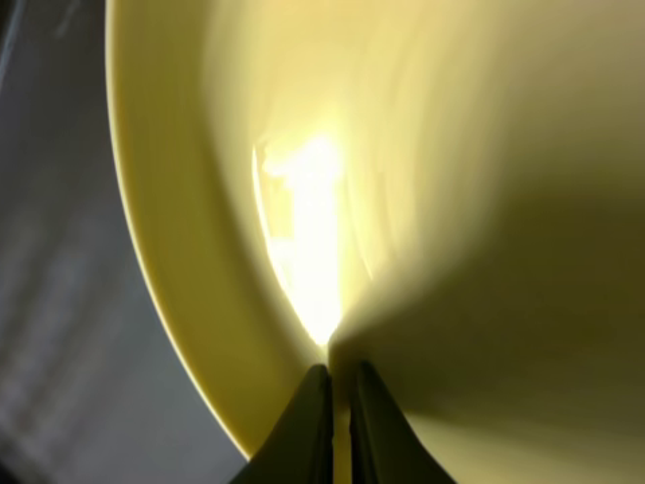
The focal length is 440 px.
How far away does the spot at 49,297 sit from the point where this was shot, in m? 0.125 m
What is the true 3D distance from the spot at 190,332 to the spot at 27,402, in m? 0.082 m
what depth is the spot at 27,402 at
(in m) 0.148 m
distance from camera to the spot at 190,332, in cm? 11.0 cm
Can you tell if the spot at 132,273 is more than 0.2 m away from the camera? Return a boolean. False
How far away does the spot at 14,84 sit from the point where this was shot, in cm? 10.3 cm
